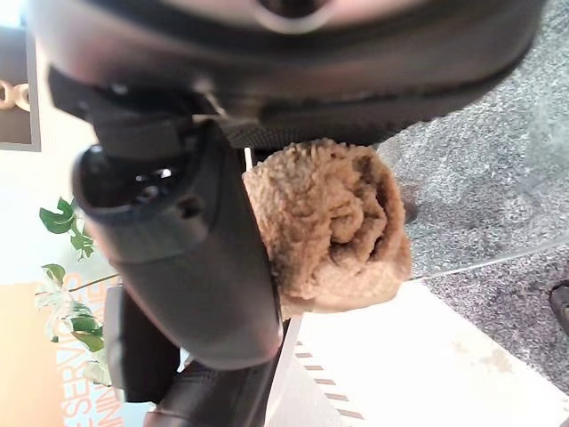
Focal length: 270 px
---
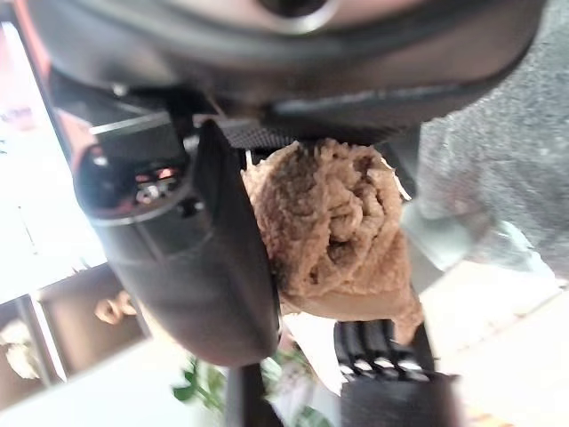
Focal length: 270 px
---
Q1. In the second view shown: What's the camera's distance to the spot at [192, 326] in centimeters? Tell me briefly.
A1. 7.3 centimetres or so.

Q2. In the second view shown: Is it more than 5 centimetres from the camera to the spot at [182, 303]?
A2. Yes

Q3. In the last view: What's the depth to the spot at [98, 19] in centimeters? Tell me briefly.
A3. Somewhere near 3.5 centimetres.

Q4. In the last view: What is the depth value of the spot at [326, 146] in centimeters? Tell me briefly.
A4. Estimated at 7.5 centimetres.

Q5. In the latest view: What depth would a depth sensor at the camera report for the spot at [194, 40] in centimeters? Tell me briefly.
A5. Close to 3.8 centimetres.

